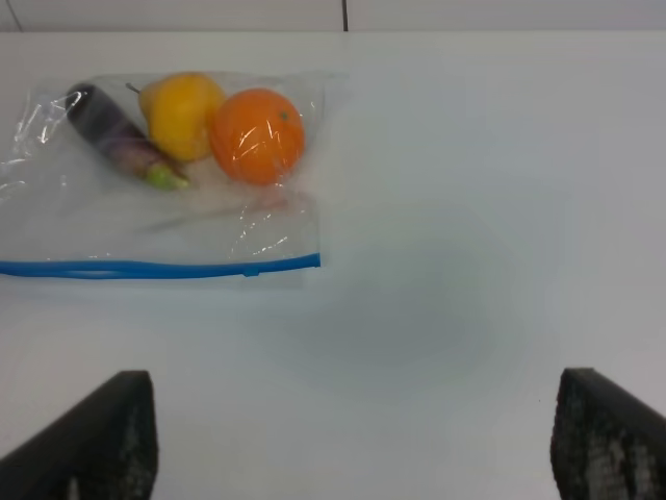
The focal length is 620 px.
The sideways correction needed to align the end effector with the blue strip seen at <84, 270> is 0.185 m to the left.
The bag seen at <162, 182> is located 0.440 m from the end effector's fingertips.
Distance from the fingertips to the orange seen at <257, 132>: 0.389 m.
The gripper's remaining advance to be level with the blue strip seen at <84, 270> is 0.329 m.
